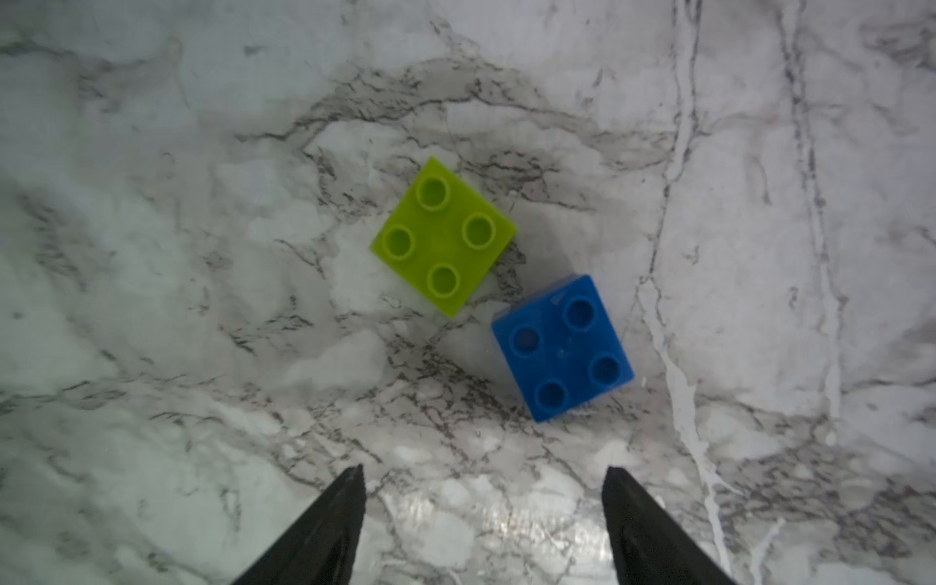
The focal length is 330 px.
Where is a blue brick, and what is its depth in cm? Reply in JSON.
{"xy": [561, 347], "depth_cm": 9.3}
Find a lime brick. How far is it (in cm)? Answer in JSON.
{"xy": [443, 235], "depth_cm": 9.3}
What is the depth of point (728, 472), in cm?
11.0
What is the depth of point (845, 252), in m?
0.10
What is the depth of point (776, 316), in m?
0.10
